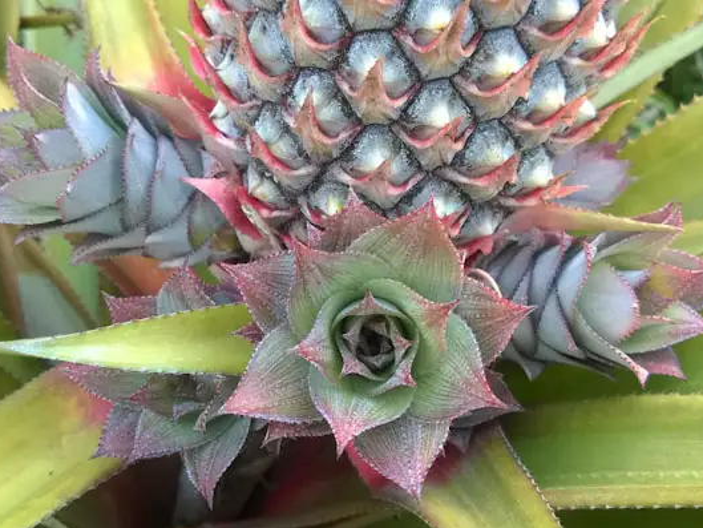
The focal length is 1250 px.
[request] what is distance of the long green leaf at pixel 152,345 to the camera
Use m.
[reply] approximately 0.295 meters
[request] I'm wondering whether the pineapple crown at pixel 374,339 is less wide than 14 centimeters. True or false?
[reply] true
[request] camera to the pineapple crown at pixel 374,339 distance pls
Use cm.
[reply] approximately 31.6 centimeters
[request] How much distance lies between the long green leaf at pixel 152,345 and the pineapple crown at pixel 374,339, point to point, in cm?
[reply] approximately 5.7 centimeters
